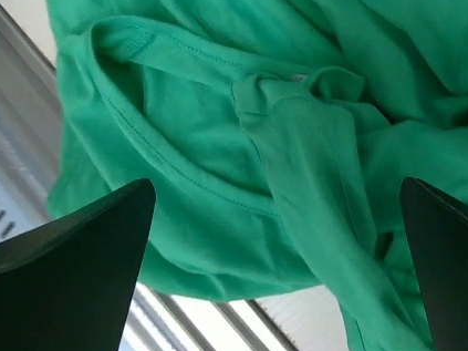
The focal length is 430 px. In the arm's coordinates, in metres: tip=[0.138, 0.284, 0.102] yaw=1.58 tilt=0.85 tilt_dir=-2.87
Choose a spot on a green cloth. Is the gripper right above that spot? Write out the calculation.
Green cloth: pixel (289, 41)
Going straight down, the gripper lands at: (297, 177)
Gap right in the image ≈ -0.013 m
Gap up in the image ≈ 0.061 m
Image right, in the arm's axes = (cos(yaw), sin(yaw)) = (cos(1.58), sin(1.58)) = (-0.009, 1.000)
Image up, in the arm's axes = (-sin(yaw), cos(yaw)) = (-1.000, -0.009)
Move = gap right × image right + gap up × image up = -0.013 × (-0.009, 1.000) + 0.061 × (-1.000, -0.009) = (-0.061, -0.014) m
Target = tip + move = (0.138, 0.284) + (-0.061, -0.014) = (0.077, 0.270) m
Distance to move = √((-0.061)² + (-0.014)²) = 0.063 m
Lined up (within 0.02 m)? 0.063 ≥ 0.02, so no
